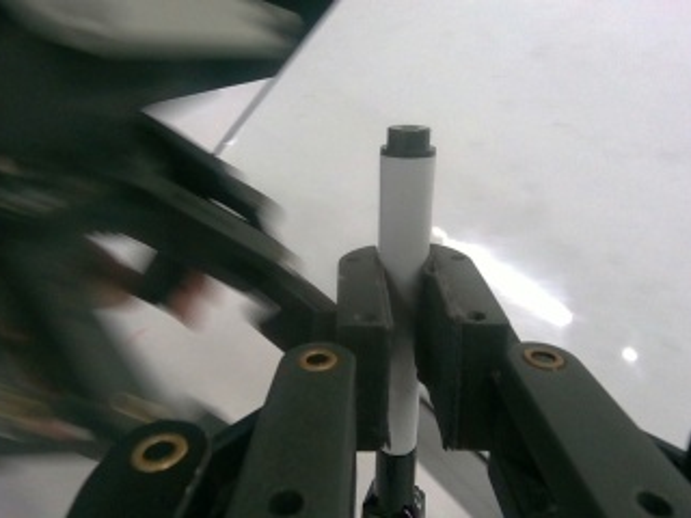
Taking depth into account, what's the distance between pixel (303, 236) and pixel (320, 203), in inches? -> 0.9in.
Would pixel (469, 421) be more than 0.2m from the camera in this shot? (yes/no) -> No.
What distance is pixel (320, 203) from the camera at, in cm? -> 27.6cm.
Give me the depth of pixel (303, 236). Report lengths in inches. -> 10.8in.
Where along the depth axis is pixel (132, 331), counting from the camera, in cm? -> 27.0cm.
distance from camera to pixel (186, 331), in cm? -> 27.3cm.
